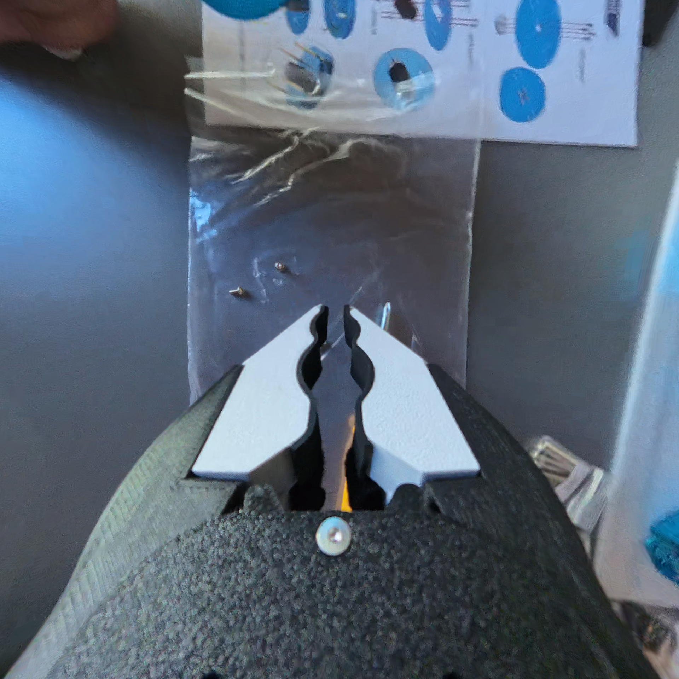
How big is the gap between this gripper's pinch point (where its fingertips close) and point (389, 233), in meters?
0.069

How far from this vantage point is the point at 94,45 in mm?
162

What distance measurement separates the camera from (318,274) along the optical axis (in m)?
0.178

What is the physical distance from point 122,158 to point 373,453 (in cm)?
21.1

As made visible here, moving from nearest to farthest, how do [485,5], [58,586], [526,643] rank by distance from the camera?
[526,643], [58,586], [485,5]

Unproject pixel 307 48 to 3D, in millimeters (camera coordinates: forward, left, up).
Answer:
(174, 19, 178)

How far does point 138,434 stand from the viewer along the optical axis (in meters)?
0.168

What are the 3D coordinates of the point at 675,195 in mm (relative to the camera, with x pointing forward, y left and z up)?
(198, -234, 101)

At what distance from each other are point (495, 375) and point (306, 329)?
14.3 centimetres

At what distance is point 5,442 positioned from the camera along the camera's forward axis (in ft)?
0.526

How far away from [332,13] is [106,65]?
0.137 meters

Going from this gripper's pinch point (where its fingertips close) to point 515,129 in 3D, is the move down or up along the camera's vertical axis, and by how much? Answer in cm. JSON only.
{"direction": "up", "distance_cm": 12.4}

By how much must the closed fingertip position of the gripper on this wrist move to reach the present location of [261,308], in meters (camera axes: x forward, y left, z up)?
(0.022, 0.047, 0.004)

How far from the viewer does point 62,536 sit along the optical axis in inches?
6.43

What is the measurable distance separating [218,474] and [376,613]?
1.58 inches

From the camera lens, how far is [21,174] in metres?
0.160

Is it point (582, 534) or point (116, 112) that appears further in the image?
point (582, 534)

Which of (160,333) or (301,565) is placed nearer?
(301,565)

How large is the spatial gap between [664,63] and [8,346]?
1.505ft

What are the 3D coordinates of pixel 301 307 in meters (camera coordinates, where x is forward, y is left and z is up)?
(0.177, 0.023, 0.020)

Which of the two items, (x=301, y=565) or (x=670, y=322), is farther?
(x=670, y=322)

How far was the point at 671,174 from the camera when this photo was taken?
0.201 m

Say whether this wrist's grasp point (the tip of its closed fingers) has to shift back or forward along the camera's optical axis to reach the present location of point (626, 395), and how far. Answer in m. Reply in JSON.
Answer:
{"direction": "forward", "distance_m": 0.047}

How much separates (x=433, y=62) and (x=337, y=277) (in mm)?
151

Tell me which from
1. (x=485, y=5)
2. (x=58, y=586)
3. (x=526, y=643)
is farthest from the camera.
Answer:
(x=485, y=5)

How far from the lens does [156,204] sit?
168mm

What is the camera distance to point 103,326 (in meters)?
0.165
